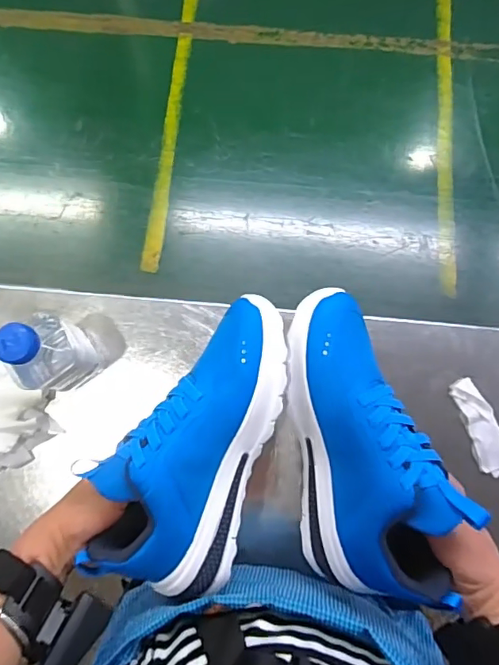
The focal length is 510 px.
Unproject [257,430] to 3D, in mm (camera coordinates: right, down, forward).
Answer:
(5, 73, 405)

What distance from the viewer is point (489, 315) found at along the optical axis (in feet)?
1.96

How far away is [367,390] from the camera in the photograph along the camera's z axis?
40.5 centimetres

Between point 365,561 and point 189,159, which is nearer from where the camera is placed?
point 365,561

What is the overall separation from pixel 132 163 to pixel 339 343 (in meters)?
0.36

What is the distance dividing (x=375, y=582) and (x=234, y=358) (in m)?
0.19

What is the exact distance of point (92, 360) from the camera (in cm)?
50.2

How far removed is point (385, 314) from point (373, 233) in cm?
9.7

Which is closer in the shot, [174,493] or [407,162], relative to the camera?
[174,493]

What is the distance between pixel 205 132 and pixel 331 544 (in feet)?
1.55

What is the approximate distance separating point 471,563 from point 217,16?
0.67 m

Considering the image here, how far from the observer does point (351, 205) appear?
1.998ft

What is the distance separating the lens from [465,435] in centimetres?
55.4

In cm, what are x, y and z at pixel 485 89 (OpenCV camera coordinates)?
(30.6, -31.6, 63.8)

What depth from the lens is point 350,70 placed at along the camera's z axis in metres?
0.62

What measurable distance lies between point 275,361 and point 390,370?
8.38 inches

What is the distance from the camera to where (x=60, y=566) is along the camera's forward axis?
0.40m

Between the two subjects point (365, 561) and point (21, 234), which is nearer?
point (365, 561)

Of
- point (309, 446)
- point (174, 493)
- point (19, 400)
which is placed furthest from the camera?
point (19, 400)

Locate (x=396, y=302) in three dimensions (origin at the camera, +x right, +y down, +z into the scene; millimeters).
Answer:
(170, -37, 601)

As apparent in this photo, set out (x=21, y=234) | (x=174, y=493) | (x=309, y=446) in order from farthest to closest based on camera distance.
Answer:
(x=21, y=234) → (x=309, y=446) → (x=174, y=493)

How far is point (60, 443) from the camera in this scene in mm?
540

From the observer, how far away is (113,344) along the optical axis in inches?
21.64
